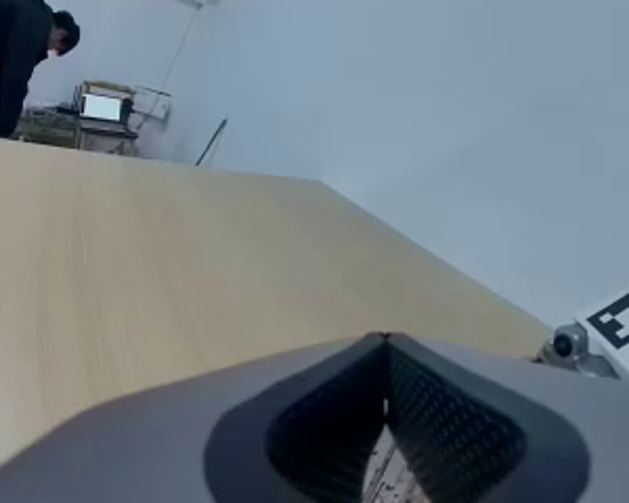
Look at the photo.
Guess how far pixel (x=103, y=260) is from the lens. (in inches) 16.9 in
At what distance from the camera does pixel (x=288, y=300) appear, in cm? 50.6 cm
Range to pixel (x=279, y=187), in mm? 986 mm
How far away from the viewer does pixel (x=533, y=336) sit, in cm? 60.5 cm
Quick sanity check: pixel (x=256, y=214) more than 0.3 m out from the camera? yes
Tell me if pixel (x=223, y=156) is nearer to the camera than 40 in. no
